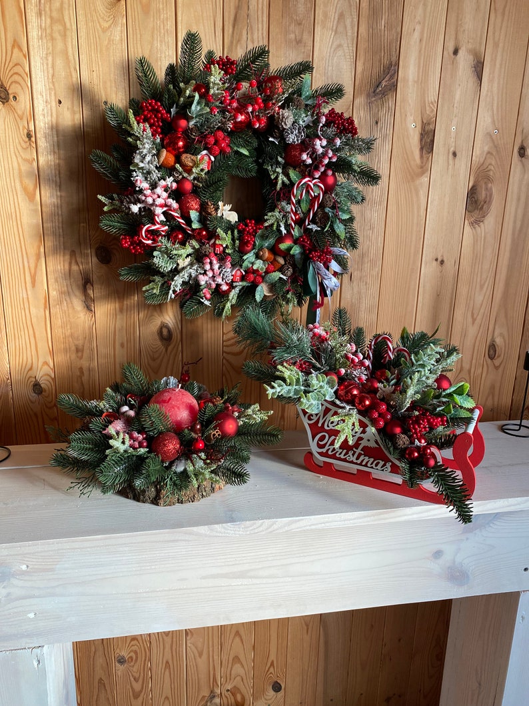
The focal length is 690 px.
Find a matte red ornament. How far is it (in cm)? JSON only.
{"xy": [177, 407], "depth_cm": 108.2}
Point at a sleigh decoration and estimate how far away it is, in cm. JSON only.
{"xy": [376, 458], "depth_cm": 109.4}
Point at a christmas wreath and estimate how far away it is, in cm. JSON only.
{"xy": [201, 167], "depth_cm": 110.0}
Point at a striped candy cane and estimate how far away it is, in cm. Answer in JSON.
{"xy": [300, 195], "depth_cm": 115.1}
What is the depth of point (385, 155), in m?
1.289
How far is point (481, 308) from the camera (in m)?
1.410
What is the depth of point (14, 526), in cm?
100.0
